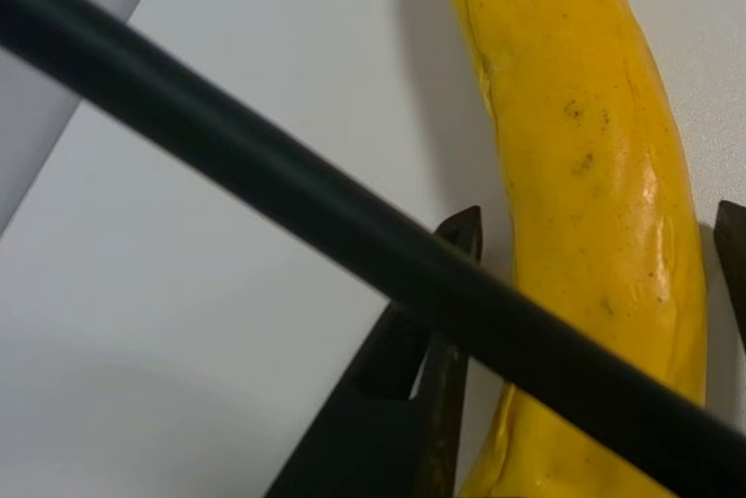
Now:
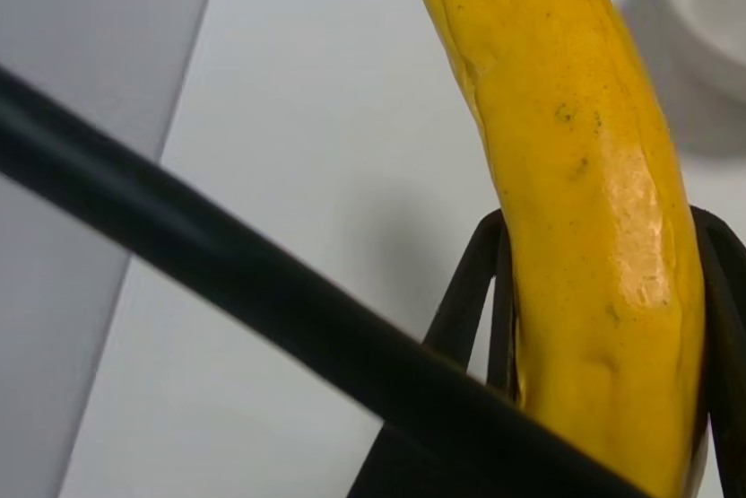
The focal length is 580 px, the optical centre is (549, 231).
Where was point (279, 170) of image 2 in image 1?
out of view
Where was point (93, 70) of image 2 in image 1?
out of view
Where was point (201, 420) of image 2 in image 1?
[197, 360]
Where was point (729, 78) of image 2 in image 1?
out of view
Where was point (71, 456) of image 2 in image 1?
out of view
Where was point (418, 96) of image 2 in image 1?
out of view
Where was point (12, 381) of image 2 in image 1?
out of view
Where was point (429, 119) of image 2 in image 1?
out of view
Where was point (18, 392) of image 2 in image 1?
out of view
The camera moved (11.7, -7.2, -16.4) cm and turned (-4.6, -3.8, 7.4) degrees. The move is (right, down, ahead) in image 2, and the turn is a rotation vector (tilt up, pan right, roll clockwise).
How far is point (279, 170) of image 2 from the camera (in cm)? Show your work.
Same point in image 1: out of view, so can't triangulate
Estimated depth ≈ 32.2 cm
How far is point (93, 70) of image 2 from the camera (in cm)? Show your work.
Same point in image 1: out of view, so can't triangulate
Estimated depth ≈ 28.4 cm
